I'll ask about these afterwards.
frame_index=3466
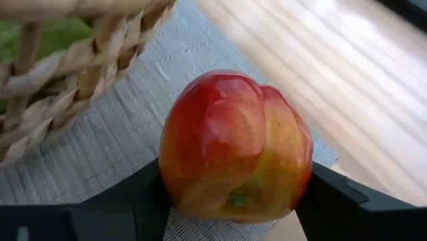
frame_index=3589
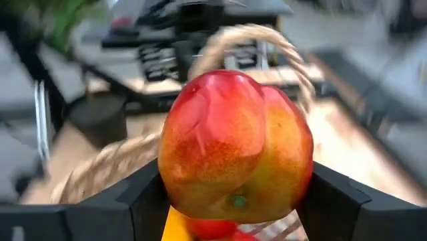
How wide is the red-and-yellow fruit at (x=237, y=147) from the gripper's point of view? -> 2.2 inches
